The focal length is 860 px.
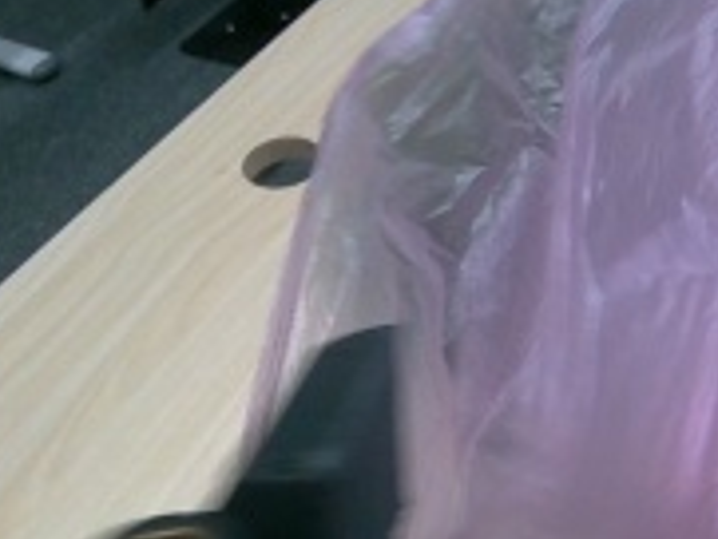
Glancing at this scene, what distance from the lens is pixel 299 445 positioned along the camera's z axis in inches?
2.96

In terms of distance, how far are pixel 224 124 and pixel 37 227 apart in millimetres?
1134

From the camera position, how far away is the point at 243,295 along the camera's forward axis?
1.595 feet

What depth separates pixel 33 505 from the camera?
41.4 cm

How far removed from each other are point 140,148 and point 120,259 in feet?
4.193

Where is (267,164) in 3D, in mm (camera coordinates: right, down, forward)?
(-54, -65, 565)

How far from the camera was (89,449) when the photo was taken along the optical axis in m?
0.431

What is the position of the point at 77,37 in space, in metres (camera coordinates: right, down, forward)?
(-0.593, -0.499, 2.060)

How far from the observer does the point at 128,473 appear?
41.7 centimetres

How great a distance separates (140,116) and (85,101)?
0.453 ft

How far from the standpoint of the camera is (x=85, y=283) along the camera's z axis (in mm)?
510

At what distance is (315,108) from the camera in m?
0.595

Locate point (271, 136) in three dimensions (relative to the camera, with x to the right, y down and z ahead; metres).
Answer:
(-0.052, -0.084, 0.581)

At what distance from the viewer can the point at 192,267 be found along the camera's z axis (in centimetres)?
50.8

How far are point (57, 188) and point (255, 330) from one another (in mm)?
1337

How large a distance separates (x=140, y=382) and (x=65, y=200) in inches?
51.09

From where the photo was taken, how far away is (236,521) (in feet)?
0.230
